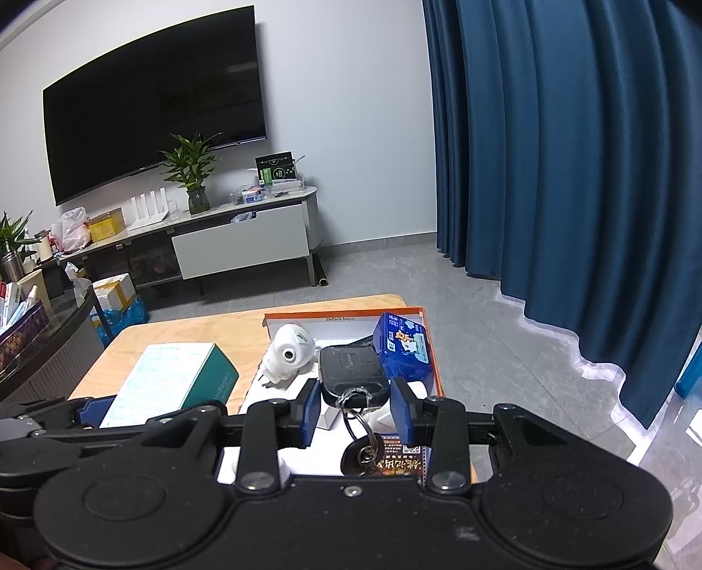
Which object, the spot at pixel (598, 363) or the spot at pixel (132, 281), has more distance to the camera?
The spot at pixel (132, 281).
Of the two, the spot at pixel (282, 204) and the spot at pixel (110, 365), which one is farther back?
The spot at pixel (282, 204).
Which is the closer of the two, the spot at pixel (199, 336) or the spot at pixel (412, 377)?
The spot at pixel (412, 377).
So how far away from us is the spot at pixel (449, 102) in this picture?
127.6 centimeters.
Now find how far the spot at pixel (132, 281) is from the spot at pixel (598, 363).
200.5 centimeters.
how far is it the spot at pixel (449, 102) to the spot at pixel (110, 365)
161.3 centimeters.
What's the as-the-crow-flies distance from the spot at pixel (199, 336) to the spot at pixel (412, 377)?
38.1 centimeters.
